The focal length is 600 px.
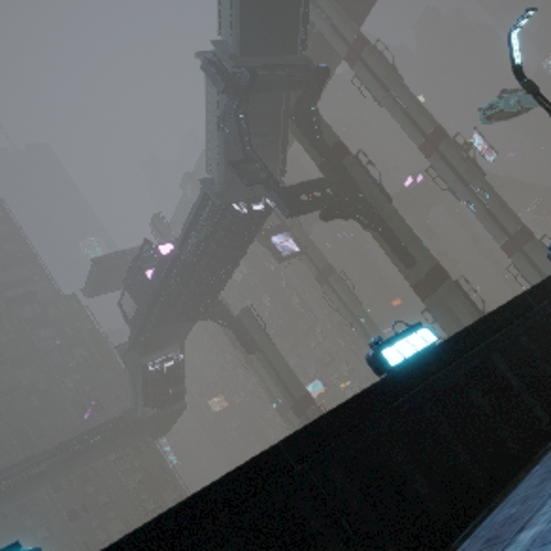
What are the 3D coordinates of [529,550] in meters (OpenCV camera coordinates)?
(2.04, 2.21, 4.53)

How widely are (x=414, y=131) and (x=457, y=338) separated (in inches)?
1456

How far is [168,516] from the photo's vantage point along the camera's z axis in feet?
17.7

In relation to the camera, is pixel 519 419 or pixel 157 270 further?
pixel 157 270

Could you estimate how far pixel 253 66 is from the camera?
31530 mm

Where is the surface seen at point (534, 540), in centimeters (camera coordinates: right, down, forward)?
(214, 218, 465)

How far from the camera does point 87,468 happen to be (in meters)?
57.5

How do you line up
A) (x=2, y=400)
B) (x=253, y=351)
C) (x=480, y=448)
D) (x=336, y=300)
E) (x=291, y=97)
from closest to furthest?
(x=480, y=448) → (x=291, y=97) → (x=253, y=351) → (x=336, y=300) → (x=2, y=400)

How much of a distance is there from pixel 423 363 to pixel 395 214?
85.4 feet

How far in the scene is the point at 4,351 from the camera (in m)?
61.5

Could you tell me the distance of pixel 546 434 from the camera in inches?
319

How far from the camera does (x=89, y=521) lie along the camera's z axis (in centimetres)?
5309

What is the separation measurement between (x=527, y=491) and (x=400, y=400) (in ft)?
5.80

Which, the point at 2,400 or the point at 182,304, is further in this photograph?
the point at 2,400

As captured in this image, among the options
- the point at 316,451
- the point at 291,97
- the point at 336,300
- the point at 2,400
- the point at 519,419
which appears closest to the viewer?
the point at 316,451

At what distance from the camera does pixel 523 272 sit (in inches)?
1568

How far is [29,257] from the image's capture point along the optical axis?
69.4 metres

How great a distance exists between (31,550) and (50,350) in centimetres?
6107

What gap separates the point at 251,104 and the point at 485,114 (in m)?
12.2

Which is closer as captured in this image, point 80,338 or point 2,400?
point 2,400

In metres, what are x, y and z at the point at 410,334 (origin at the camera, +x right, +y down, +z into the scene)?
(1.91, 0.86, 8.36)

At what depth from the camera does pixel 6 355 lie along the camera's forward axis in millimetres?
61353

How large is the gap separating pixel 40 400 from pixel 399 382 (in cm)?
5872
